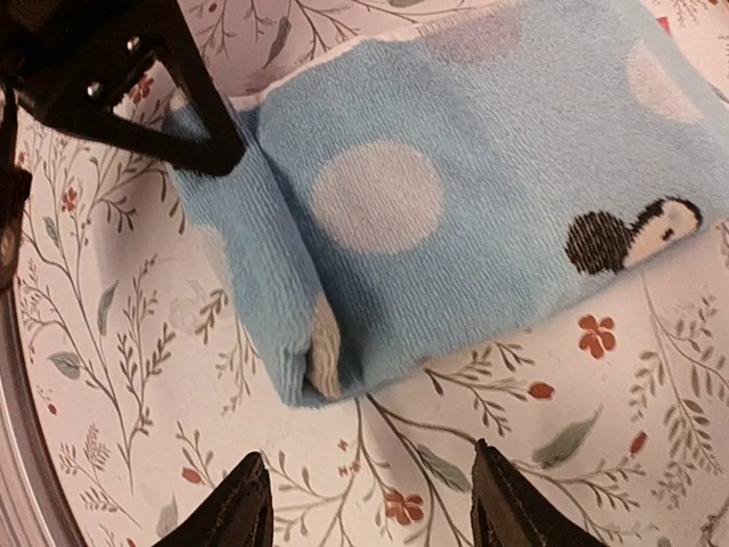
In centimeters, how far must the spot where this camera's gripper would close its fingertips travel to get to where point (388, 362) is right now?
4.3

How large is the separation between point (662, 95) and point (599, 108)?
0.127 feet

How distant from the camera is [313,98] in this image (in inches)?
5.85

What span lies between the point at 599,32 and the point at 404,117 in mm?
110

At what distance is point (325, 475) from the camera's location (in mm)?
133

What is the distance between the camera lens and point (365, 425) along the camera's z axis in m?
0.133

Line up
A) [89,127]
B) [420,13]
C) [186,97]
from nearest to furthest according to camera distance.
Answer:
[89,127] < [186,97] < [420,13]

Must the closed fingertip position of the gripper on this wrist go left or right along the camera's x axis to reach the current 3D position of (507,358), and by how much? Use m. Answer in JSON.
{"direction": "right", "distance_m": 0.048}

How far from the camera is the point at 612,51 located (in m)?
0.135

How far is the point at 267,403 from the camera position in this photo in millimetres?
141

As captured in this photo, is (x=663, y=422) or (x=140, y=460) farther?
(x=140, y=460)

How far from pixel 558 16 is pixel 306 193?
0.146m

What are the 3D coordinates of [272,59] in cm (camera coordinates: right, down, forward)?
(-4.5, -10.2, 16.6)

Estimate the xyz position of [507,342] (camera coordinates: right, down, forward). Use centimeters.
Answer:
(5.0, 2.5, 12.9)

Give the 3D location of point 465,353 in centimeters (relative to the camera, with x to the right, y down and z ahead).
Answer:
(3.5, 2.9, 13.1)

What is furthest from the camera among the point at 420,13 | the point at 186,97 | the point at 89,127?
the point at 420,13

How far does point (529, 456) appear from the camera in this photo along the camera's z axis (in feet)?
0.398

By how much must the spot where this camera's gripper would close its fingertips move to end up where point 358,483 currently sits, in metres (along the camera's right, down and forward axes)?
(-0.004, 0.027, 0.037)

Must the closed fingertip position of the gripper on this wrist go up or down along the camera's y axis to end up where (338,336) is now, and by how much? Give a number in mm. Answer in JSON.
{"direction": "up", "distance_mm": 32}

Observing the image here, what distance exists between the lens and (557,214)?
0.127m

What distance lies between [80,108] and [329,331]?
0.369 feet

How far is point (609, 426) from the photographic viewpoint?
0.384 ft

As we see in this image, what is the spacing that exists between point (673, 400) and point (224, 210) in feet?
0.618

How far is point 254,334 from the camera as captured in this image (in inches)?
4.92

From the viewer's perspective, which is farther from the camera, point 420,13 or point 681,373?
point 420,13

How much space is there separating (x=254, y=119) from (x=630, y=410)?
0.631 ft
